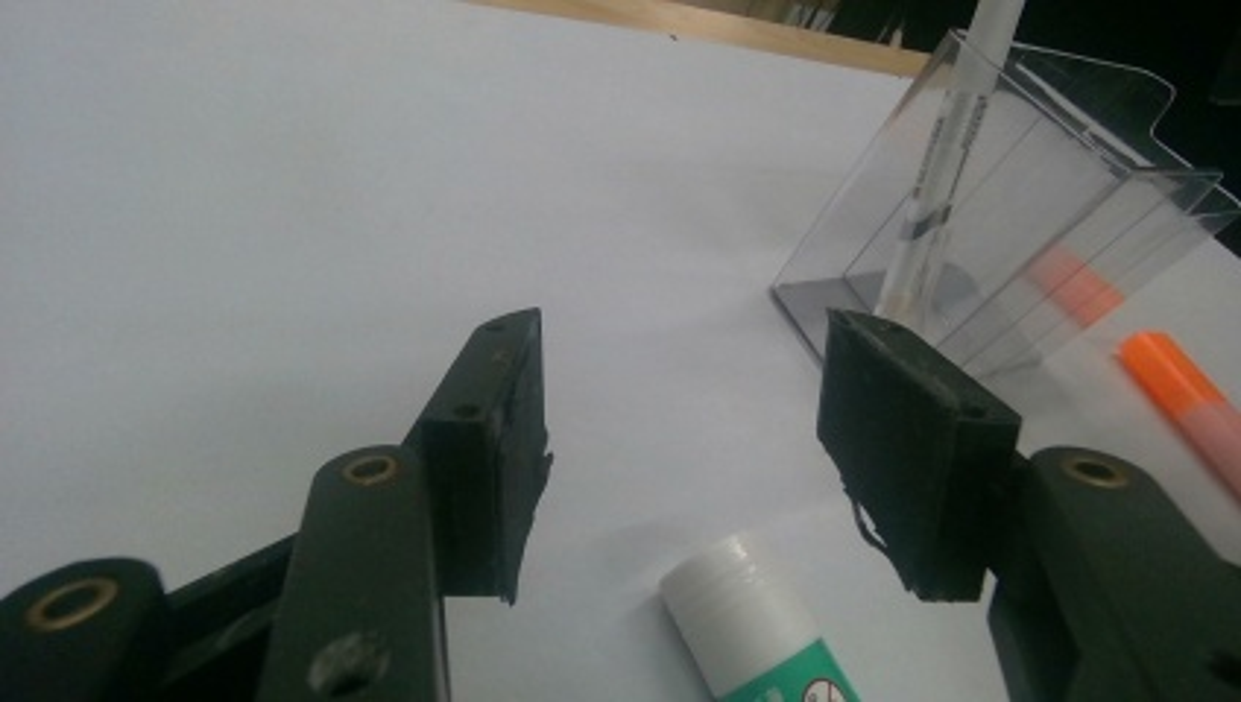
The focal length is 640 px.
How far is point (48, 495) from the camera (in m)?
0.119
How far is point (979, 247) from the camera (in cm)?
17.3
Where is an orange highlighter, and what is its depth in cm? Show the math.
Pixel: (1178, 387)
Edges: (1176, 424), (1217, 390)
Span in the image = √((1217 - 1176)² + (424 - 390)²) = 53 px
Actual span ≈ 2.2 cm
Depth = focal length · actual span / span in the image = 640 · 2.2 / 53 = 26.6 cm
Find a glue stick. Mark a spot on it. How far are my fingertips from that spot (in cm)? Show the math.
Where the fingertips would meet: at (677, 362), depth ≈ 11.2 cm
Glue stick: at (741, 618), depth ≈ 12.8 cm
Ahead = object depth - fingertip depth = 12.8 - 11.2 = 1.6 cm
Right of the fingertips ≈ 1.5 cm
Down from the fingertips ≈ 5.2 cm
Total distance = √(ahead² + right² + down²) = √(1.6² + 1.5² + 5.2²) = 5.6 cm
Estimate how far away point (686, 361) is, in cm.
20.2
